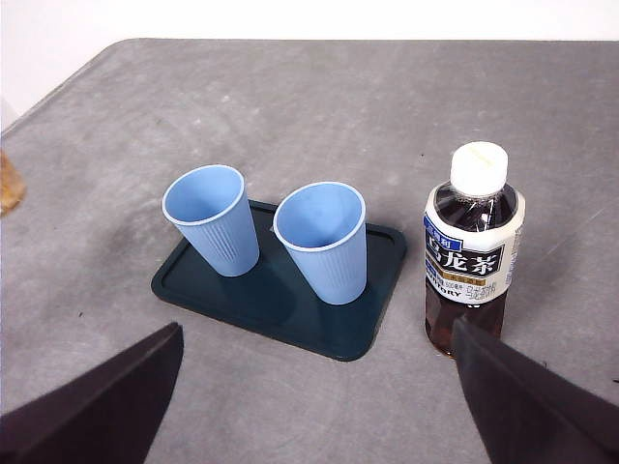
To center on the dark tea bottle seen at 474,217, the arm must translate right.
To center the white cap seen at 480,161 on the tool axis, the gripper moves 9 cm to the right and 2 cm up.
